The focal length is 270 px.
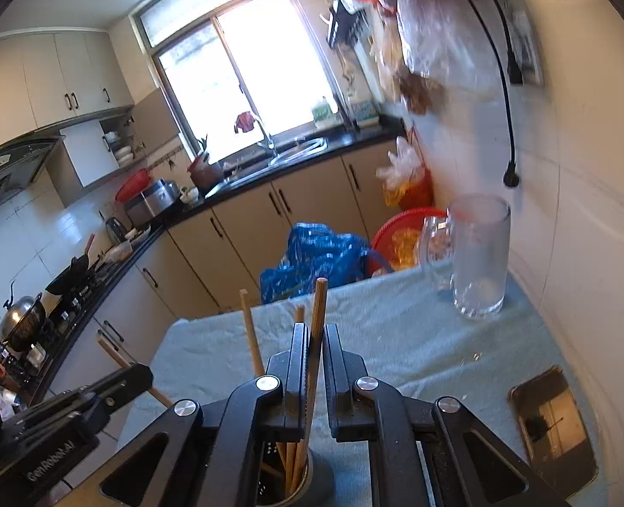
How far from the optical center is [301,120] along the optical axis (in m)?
1.667

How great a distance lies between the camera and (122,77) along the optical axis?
129.3 cm

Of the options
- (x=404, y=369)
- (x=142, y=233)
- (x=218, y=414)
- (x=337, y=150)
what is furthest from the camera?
(x=142, y=233)

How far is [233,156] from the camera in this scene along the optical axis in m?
1.795

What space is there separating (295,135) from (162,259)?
3.835 feet

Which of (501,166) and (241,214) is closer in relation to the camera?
(501,166)

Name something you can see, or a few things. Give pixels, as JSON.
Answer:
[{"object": "tiled wall", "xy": [595, 223]}, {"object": "glass mug", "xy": [479, 258]}]

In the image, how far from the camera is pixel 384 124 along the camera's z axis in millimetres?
1335

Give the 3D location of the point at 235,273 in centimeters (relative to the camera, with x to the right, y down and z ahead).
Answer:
(-47.0, 11.9, 158.0)

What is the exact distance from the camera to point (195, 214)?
1375 millimetres

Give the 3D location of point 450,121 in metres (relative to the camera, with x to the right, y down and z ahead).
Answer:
(0.390, -0.376, 0.603)

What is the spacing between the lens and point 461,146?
1.991 ft

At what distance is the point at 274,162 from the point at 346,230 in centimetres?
55.1

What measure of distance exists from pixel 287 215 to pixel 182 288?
2.519ft

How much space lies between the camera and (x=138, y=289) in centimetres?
110.0

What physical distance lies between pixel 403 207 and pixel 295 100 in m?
1.119

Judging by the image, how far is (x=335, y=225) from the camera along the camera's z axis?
4.545ft

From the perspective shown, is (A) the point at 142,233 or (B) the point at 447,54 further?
(A) the point at 142,233
